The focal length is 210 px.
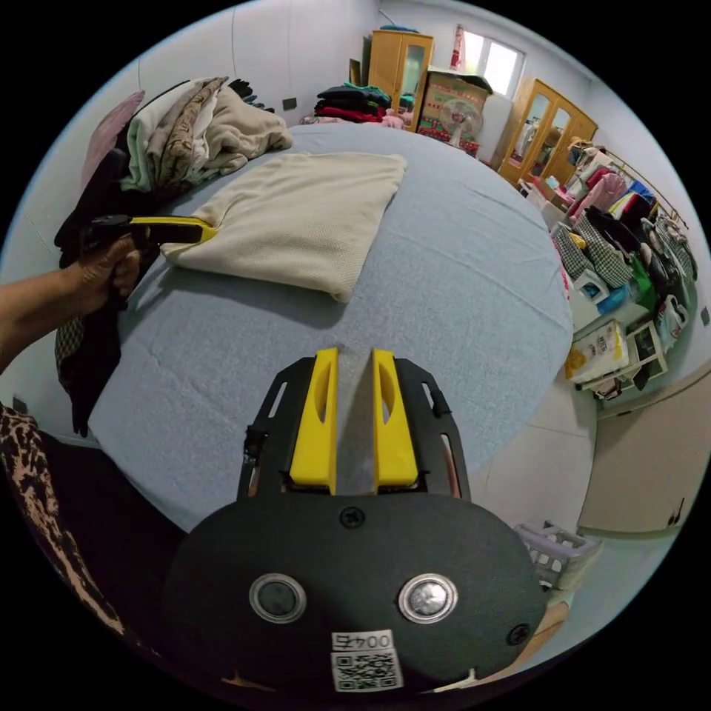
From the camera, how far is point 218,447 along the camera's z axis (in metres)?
0.15

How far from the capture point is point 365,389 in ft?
0.58

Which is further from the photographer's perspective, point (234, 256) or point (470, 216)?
point (470, 216)

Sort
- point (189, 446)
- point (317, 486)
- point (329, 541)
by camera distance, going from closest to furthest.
point (329, 541) → point (317, 486) → point (189, 446)

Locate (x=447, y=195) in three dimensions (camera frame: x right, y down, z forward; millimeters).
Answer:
(178, -322, 300)

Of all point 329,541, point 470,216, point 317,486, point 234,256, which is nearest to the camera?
point 329,541

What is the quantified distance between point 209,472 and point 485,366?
0.29 m

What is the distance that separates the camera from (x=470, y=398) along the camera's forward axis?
0.582ft

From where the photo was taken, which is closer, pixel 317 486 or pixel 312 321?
pixel 317 486

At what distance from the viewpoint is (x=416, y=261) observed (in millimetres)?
229

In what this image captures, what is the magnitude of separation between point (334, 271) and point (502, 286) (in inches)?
8.73

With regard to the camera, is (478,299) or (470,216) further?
(470,216)

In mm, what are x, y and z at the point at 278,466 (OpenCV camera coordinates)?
(-26, 36, 62)

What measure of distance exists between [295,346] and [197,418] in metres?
0.12

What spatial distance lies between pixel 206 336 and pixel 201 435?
0.335 ft

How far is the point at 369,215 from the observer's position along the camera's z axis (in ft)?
0.76

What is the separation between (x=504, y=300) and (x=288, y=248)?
27.3 centimetres

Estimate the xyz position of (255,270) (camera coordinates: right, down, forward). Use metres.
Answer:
(-0.110, -0.100, 0.199)

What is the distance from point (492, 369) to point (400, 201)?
0.29m

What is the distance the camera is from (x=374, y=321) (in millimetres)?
199

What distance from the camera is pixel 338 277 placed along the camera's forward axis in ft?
0.63

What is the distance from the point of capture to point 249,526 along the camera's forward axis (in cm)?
4.0

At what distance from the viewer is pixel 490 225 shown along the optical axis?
0.904 ft
